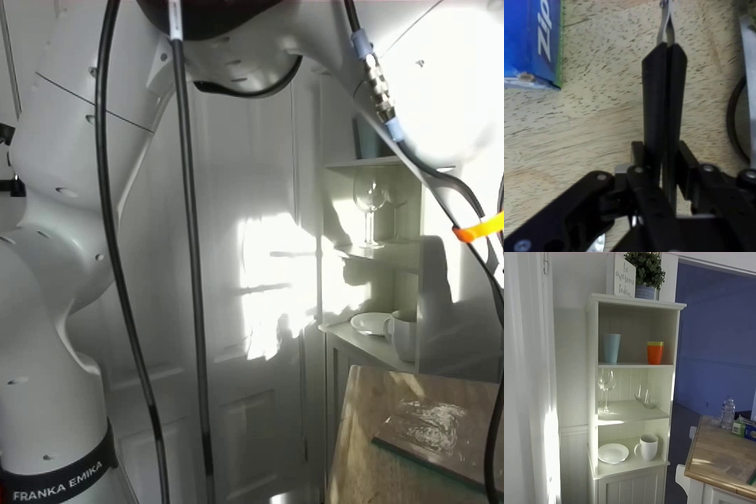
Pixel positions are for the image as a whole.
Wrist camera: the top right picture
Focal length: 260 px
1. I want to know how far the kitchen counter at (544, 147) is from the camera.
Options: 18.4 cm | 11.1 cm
18.4 cm
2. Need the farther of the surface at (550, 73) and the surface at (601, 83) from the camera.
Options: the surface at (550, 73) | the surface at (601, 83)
the surface at (601, 83)
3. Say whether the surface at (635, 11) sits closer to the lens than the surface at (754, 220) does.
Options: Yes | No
No
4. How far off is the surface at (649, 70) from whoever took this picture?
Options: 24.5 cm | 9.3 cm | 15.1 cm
15.1 cm
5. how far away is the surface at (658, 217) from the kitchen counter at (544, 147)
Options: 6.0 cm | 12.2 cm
12.2 cm
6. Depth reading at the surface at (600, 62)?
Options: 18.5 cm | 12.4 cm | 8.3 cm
18.5 cm
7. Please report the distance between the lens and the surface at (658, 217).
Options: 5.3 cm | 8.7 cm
8.7 cm
